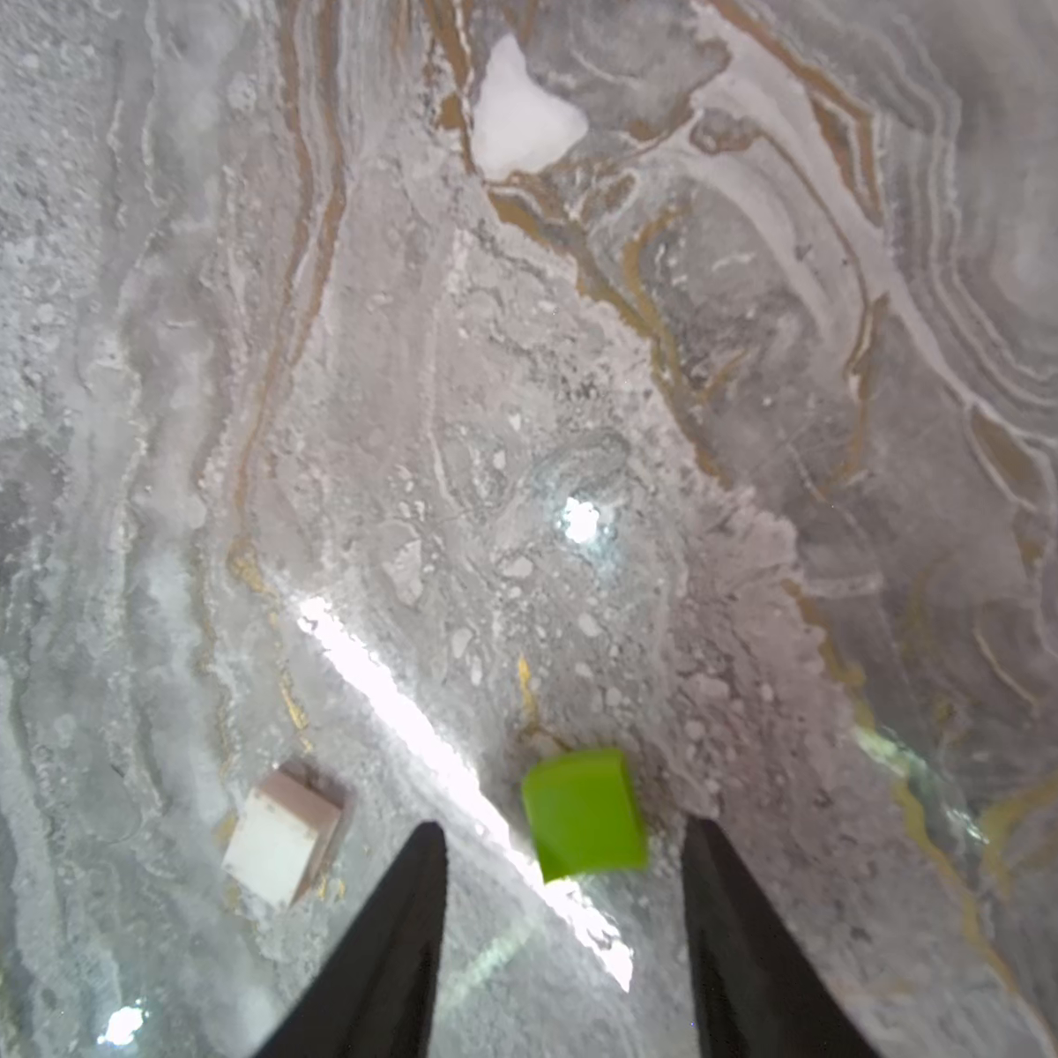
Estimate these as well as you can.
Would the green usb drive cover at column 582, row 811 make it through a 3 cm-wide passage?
yes

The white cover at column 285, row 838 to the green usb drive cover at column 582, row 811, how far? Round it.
Roughly 6 cm.

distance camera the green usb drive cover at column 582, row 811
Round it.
It's about 10 cm away.

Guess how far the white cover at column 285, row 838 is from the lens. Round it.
Depth: 11 cm.

